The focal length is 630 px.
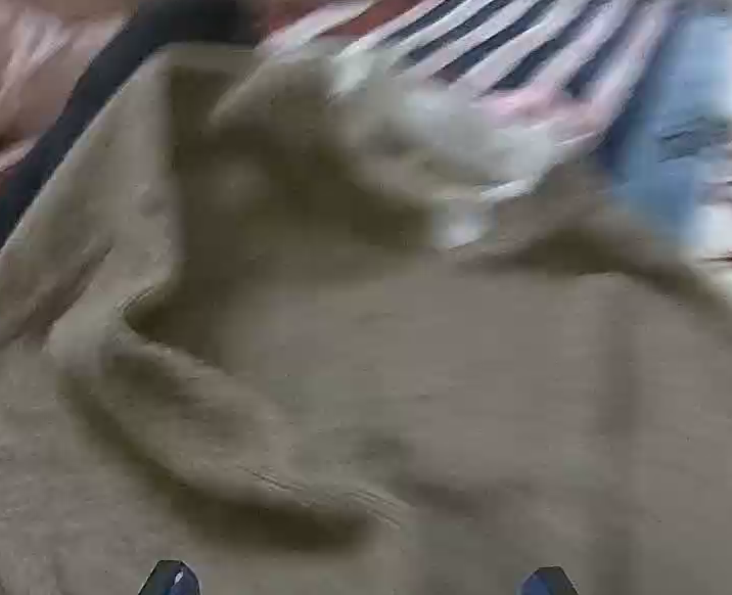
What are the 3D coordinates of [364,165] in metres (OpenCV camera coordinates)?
(-0.001, -0.071, 0.331)

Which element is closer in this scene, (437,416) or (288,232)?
(437,416)

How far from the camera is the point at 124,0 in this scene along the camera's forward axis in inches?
33.18

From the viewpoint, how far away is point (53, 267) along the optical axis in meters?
0.286

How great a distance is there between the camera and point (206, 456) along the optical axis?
0.802 ft

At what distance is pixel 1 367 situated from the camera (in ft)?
0.900

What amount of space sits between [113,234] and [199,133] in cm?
7.3

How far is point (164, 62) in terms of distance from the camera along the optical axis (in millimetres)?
305

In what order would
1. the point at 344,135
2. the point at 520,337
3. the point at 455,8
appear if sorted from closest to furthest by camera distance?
the point at 520,337, the point at 344,135, the point at 455,8

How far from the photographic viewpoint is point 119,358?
0.265 meters

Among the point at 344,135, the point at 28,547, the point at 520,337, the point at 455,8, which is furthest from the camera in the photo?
the point at 455,8

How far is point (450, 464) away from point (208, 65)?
235mm

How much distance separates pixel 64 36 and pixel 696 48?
32.04 inches

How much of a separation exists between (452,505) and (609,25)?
80.8 cm

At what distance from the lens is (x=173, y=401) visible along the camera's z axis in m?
0.261

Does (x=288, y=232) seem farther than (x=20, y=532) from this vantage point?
Yes

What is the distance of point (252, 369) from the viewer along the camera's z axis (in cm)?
28.3

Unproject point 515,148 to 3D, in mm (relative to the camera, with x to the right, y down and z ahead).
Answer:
(85, -88, 350)

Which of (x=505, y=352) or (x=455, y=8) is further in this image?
(x=455, y=8)

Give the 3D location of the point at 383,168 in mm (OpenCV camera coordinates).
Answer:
(10, -70, 337)

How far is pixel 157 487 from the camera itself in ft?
0.787

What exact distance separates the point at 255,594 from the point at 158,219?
17.2cm

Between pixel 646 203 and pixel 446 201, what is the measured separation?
152 millimetres
